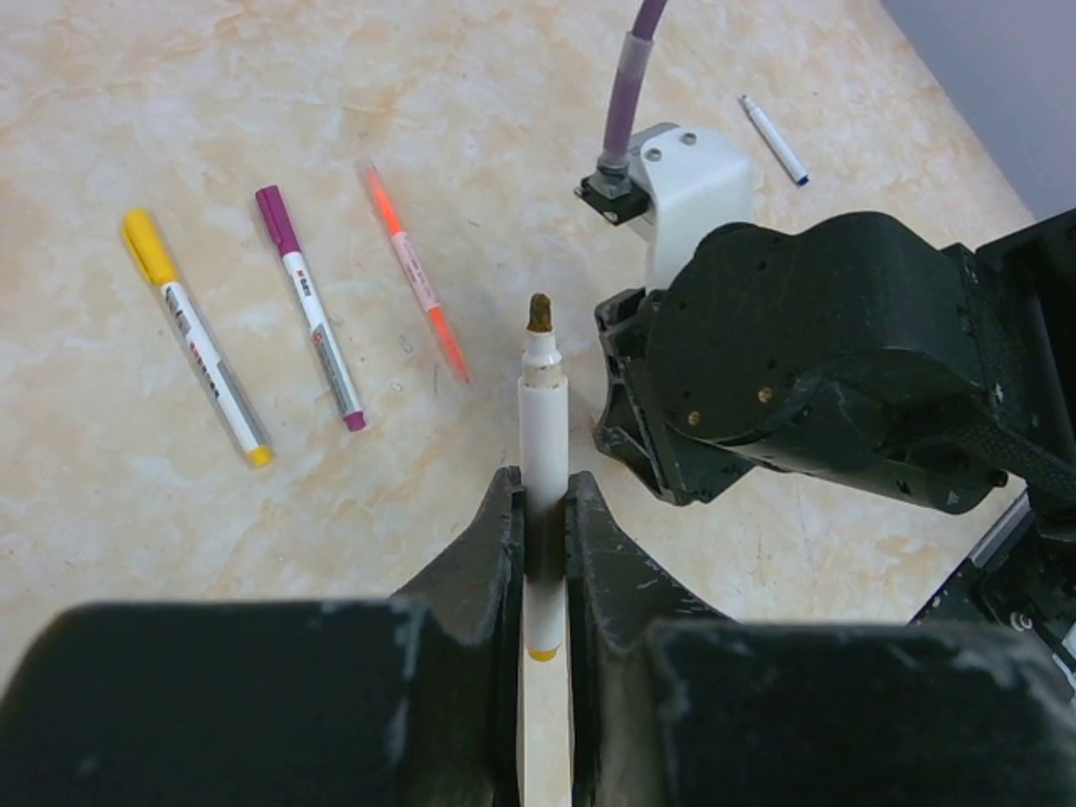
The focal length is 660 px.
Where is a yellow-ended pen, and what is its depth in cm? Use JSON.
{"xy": [140, 234], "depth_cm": 31.7}
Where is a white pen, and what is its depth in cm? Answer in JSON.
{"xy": [770, 135], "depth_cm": 50.9}
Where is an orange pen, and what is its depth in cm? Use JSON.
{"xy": [400, 242], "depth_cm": 36.8}
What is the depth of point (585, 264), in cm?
41.7
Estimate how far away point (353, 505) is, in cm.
32.4
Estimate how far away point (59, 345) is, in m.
0.299
